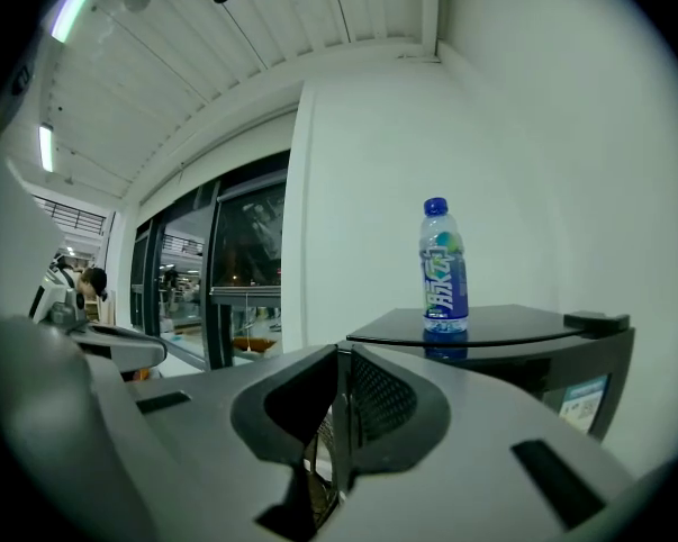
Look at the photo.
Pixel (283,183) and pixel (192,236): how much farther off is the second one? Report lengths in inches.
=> 15.7 inches
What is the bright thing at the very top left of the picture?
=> It is a long, tube-shaped ceiling light.
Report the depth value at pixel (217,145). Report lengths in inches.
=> 51.8 inches
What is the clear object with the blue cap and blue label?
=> A plastic drink bottle
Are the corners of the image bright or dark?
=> Dark
